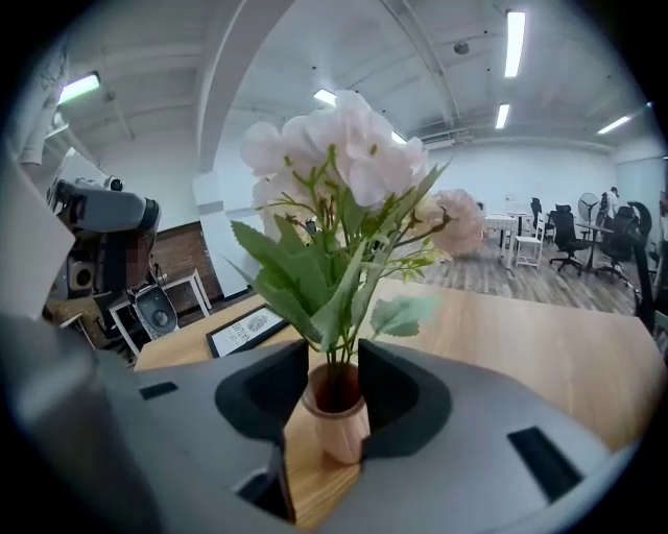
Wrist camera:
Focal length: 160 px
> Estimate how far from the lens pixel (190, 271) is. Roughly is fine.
1.7 meters.
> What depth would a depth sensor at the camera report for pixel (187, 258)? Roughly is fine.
2.0 meters.
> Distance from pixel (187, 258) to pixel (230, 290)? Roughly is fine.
0.9 meters.
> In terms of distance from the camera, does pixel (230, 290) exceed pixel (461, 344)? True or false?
True.
